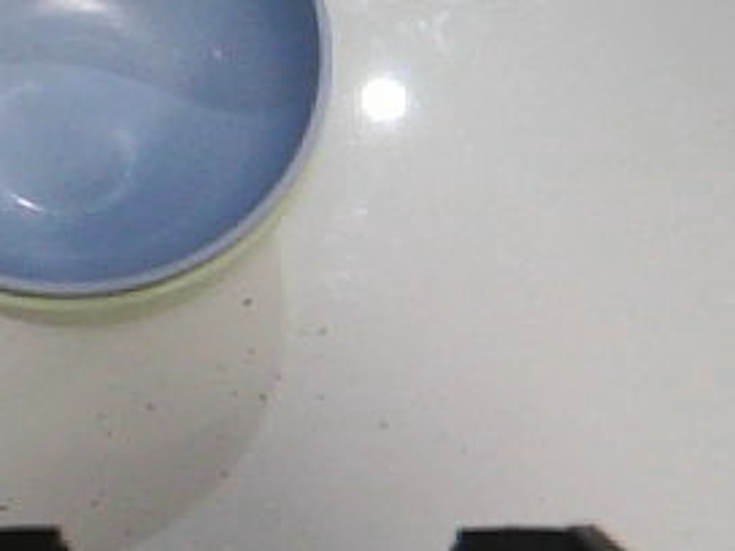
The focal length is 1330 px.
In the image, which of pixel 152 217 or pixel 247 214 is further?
pixel 152 217

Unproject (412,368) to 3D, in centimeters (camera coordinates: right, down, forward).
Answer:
(1.2, 2.6, 38.1)

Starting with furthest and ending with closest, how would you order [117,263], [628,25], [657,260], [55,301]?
[628,25] > [657,260] > [117,263] > [55,301]

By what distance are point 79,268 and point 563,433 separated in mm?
141

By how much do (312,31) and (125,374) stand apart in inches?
4.27

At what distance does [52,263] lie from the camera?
0.350m

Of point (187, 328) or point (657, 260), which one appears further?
point (657, 260)

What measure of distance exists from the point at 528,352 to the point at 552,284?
2.3 cm

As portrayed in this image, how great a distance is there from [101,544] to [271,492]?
48 millimetres

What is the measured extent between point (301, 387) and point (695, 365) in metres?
0.113

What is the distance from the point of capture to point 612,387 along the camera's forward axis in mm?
386

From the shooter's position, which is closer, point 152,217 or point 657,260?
point 152,217

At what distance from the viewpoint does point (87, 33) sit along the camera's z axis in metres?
0.383

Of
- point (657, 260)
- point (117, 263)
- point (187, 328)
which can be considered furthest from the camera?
point (657, 260)

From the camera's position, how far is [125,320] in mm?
377

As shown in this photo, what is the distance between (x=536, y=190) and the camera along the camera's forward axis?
0.410 metres

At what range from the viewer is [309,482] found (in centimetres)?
36.3

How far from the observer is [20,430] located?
359mm

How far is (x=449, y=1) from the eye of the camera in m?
0.437

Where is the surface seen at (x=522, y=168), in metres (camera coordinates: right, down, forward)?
(0.047, -0.033, 0.413)

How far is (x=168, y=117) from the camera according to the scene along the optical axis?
381 mm

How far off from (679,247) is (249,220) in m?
0.147

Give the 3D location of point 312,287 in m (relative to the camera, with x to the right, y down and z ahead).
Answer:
(-0.016, 0.004, 0.388)
